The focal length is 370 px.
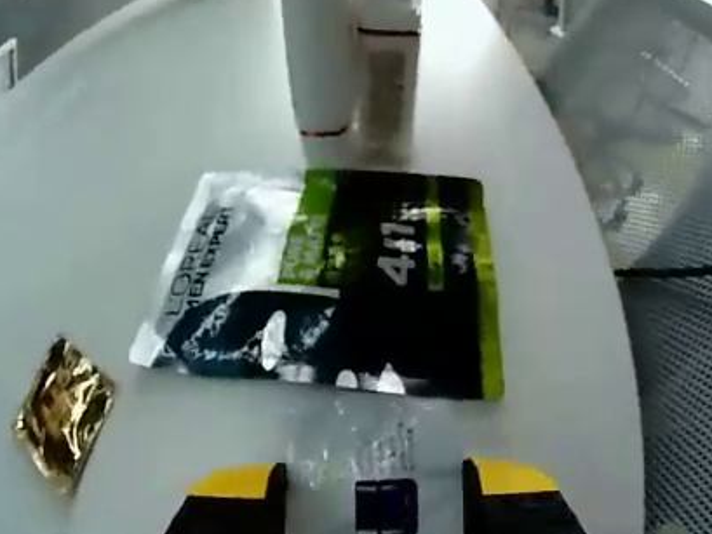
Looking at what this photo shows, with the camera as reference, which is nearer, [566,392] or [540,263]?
[566,392]

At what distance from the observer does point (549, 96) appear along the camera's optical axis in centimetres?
27.6

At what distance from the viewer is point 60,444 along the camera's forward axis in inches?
4.60

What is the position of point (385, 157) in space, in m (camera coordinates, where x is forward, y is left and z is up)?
(0.197, -0.016, 0.061)

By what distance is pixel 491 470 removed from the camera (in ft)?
0.289

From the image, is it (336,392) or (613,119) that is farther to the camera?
(613,119)

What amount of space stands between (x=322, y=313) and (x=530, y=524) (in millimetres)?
109

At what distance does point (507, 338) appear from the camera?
0.142 meters

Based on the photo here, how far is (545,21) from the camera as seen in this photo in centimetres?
144.1

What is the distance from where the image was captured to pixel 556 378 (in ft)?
0.429

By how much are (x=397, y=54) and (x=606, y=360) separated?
165mm

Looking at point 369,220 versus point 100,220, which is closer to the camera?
point 369,220

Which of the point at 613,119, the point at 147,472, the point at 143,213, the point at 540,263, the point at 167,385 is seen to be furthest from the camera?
the point at 613,119

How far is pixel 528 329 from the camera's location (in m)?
0.144

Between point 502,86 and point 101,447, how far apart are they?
36.0 cm

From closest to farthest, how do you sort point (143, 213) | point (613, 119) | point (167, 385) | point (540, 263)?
1. point (167, 385)
2. point (540, 263)
3. point (143, 213)
4. point (613, 119)

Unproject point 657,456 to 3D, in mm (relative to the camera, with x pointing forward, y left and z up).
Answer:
(109, -139, -82)

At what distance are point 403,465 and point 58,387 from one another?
0.170 meters

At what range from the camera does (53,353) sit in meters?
0.144

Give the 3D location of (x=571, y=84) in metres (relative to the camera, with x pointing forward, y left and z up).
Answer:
(0.257, -0.188, 0.168)

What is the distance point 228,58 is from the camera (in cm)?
32.6

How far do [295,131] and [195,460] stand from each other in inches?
7.78

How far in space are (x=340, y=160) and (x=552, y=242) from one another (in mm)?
118
